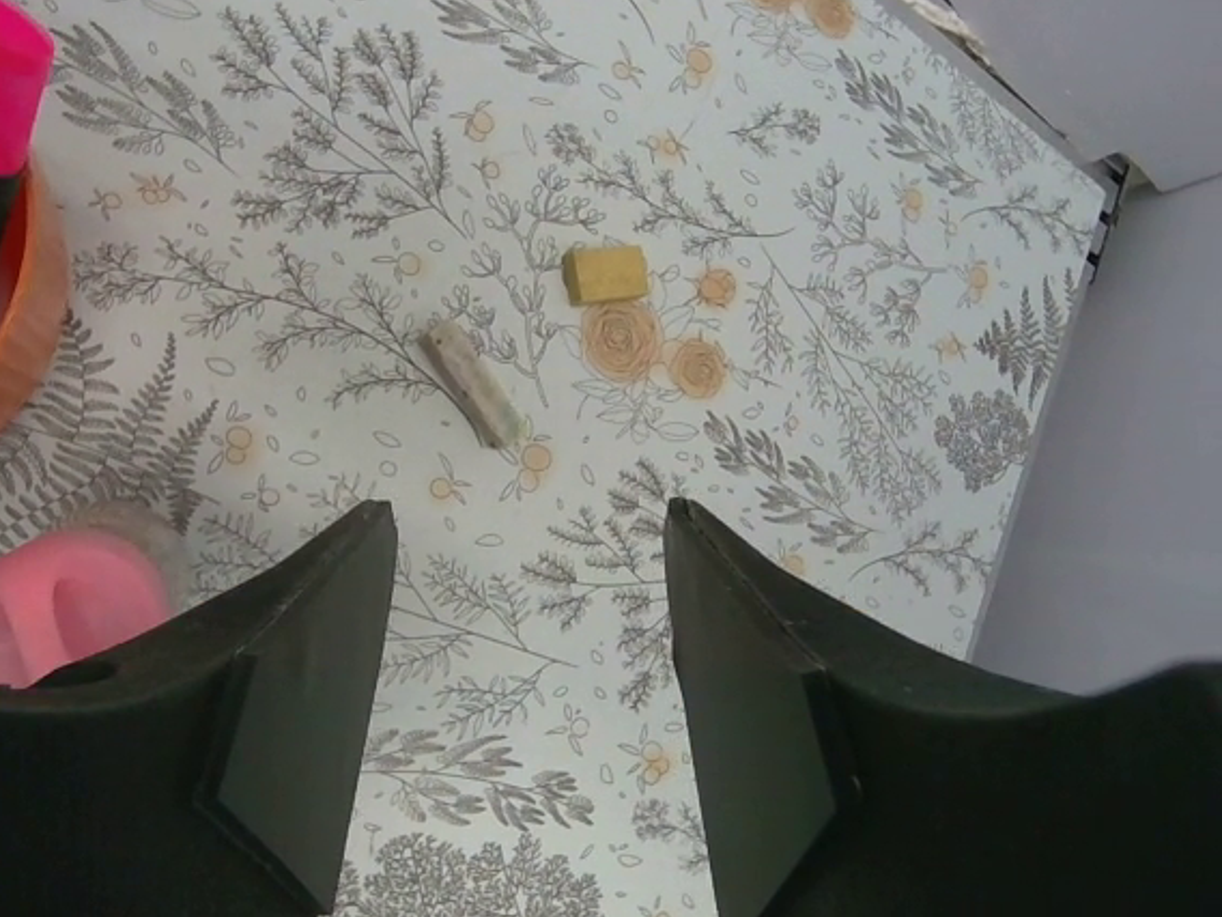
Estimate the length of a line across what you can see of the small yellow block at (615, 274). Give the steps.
Real size ≈ 3.5 cm
Opposite edges: (564, 277), (646, 273)
Size in pixels = √((646 − 564)² + (277 − 273)²) = 82 px
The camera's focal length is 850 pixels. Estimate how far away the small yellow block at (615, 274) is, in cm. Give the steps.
Distance = focal length × real size / size in pixels = 850 × 3.5 / 82 = 36.3 cm
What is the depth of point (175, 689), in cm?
6.6
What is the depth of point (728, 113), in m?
0.397
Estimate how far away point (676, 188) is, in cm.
38.4
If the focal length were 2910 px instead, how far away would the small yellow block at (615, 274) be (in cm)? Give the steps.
Distance = focal length × real size / size in pixels = 2910 × 3.5 / 82 = 124.2 cm
